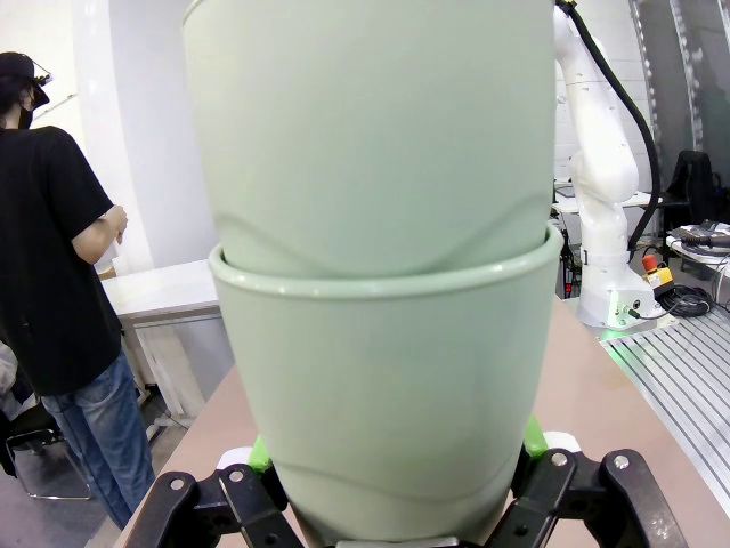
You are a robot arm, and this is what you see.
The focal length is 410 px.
Operator: Point column 590, row 336 or point column 97, row 507, which one's closer?
Robot: Point column 590, row 336
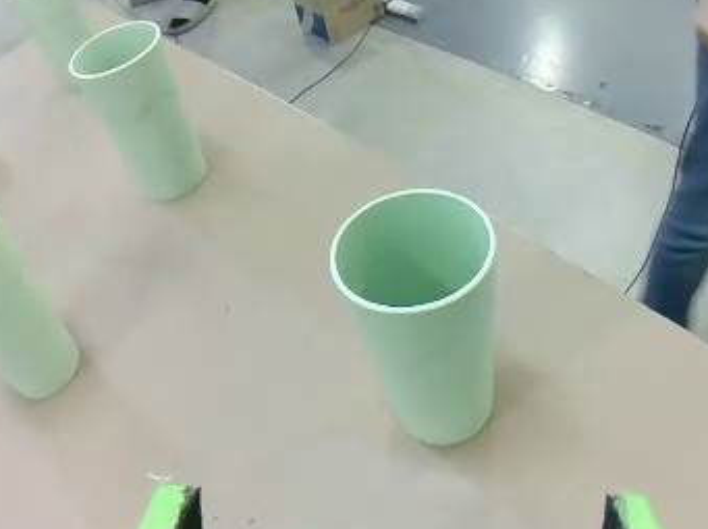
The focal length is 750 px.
Operator: Point column 625, row 17 or point column 148, row 308, which one's closer?
Robot: Point column 148, row 308
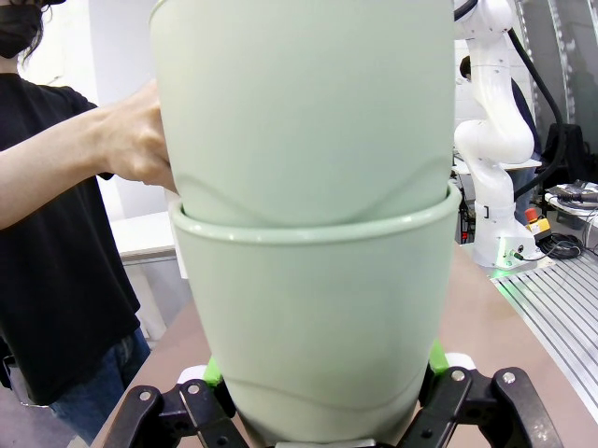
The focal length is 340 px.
Operator: Point column 182, row 290 or point column 119, row 79, which one's closer?
Robot: Point column 119, row 79
